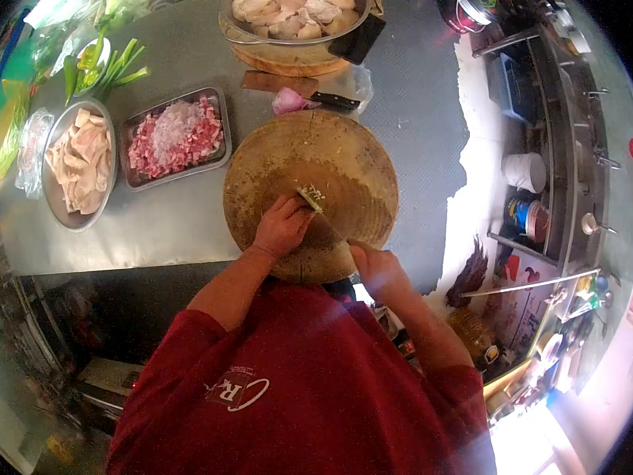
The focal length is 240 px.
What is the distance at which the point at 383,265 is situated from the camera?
0.407 metres

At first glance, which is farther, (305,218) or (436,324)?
(305,218)

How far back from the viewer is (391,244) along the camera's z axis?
4.658ft

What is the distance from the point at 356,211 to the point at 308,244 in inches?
4.79

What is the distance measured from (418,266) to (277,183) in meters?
1.291

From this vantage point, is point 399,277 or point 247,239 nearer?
point 399,277

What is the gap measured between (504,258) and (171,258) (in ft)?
6.741

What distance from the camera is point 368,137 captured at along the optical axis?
459 mm

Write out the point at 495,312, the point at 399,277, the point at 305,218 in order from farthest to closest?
the point at 495,312, the point at 305,218, the point at 399,277

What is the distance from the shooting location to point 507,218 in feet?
4.620

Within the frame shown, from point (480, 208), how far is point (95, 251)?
2.075m

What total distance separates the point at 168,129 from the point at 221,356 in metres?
0.453

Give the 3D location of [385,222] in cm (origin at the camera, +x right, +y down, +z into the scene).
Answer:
(14.9, -3.2, 51.3)

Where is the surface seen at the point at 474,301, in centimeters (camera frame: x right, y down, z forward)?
(126.7, 49.5, 158.7)

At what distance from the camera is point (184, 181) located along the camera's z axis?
1.742 ft

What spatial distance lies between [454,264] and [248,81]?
1.665 m

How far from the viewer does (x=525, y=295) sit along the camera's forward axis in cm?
125.9

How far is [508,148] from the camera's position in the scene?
121.6cm

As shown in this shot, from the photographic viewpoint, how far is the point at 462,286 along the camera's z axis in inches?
62.32

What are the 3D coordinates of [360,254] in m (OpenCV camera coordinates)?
(0.076, 0.029, 0.413)

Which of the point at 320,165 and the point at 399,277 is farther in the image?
the point at 320,165

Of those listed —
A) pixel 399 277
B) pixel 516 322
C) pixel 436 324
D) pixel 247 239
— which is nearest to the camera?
pixel 436 324

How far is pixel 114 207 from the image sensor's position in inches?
19.76
